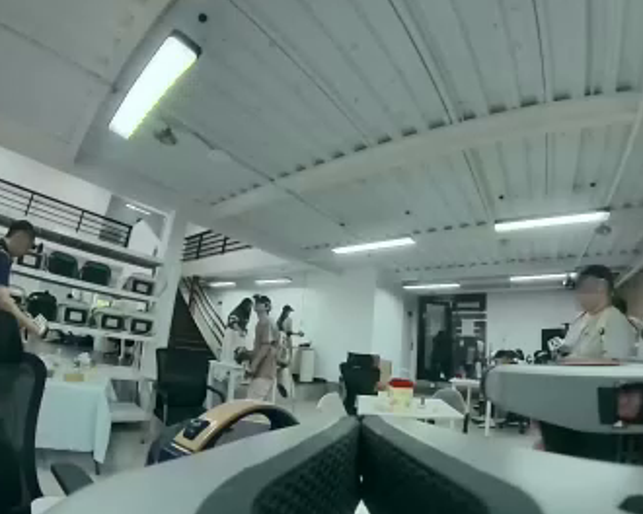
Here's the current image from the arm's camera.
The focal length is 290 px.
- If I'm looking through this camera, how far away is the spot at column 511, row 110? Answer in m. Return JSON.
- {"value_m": 1.76}
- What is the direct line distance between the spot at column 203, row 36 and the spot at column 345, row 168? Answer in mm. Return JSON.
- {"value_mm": 1531}
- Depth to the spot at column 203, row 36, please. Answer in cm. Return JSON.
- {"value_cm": 155}
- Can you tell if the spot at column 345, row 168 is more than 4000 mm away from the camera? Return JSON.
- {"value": false}
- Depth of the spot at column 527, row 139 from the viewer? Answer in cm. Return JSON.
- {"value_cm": 198}
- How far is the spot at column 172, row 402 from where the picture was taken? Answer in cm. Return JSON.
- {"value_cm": 220}
